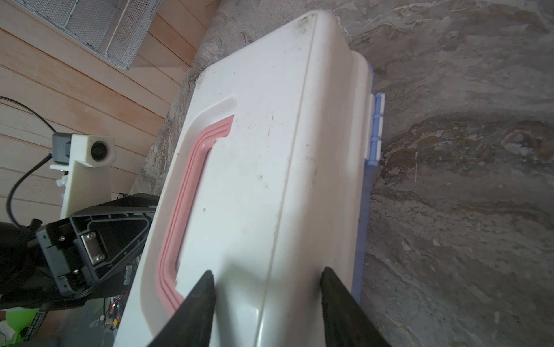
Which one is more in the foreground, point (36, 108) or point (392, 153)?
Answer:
The closer one is point (392, 153).
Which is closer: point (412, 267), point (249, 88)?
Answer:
Point (249, 88) is the nearer one.
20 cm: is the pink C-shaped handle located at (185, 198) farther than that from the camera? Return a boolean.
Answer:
False
